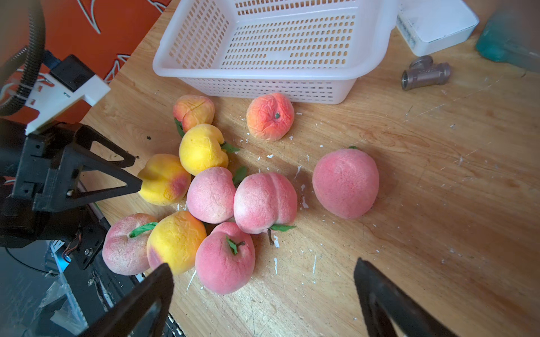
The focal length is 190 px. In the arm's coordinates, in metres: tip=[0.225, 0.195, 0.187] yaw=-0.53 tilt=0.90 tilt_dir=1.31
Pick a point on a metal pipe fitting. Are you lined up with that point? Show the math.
Metal pipe fitting: pixel (425, 71)
Going straight down, the gripper lands at: (307, 258)
Offset right in the picture ≈ 0.174 m
Offset up in the picture ≈ 0.217 m
Picture right, in the arm's axes = (cos(yaw), sin(yaw)) = (cos(-0.53), sin(-0.53)) = (0.863, -0.506)
Picture up, in the arm's axes = (-sin(yaw), cos(yaw)) = (0.506, 0.863)
Move = offset right × picture right + offset up × picture up = 0.174 × (0.863, -0.506) + 0.217 × (0.506, 0.863) = (0.260, 0.099) m
Target = tip + move = (0.225, 0.195) + (0.260, 0.099) = (0.485, 0.294) m
Distance to move = √(0.260² + 0.099²) = 0.278 m
Lined up (within 0.02 m)? 0.278 ≥ 0.02, so no
